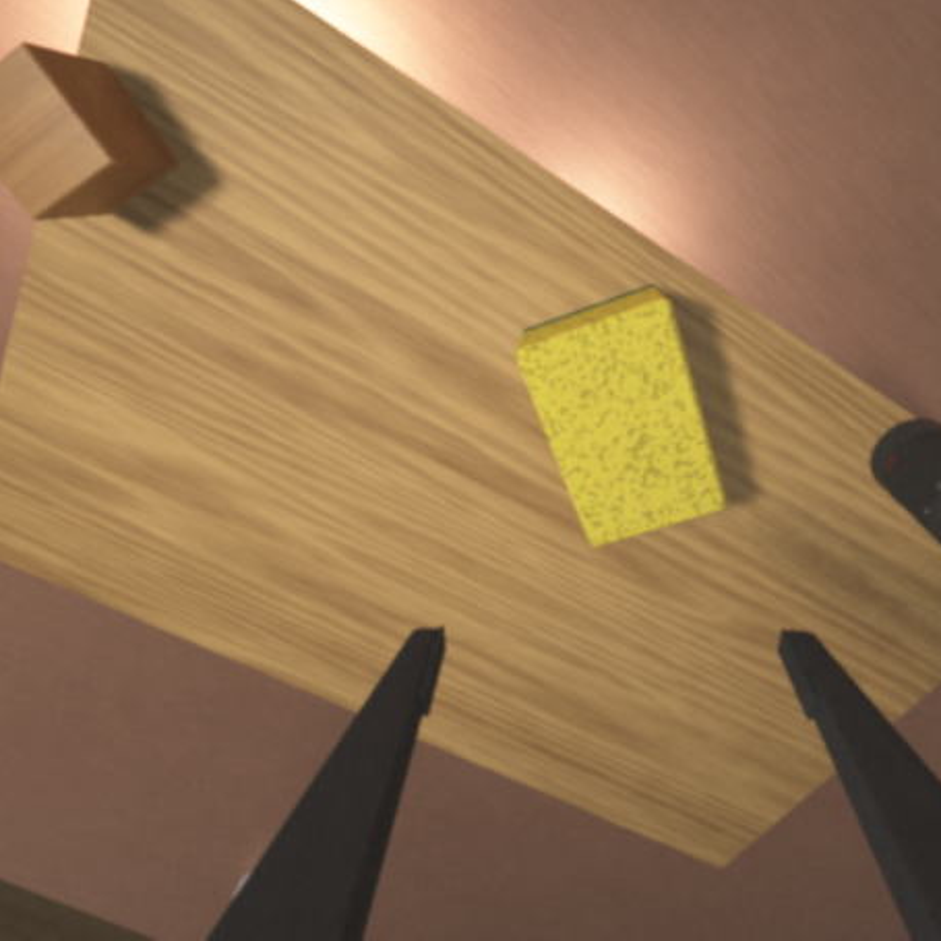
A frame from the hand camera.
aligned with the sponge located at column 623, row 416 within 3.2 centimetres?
Yes

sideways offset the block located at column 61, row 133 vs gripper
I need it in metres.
It's 0.196 metres to the left.

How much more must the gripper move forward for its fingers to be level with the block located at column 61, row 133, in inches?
About 5.4 inches, forward only.

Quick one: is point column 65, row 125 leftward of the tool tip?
Yes

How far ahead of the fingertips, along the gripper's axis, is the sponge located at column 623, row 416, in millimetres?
140 millimetres ahead.

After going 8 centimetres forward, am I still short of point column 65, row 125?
Yes

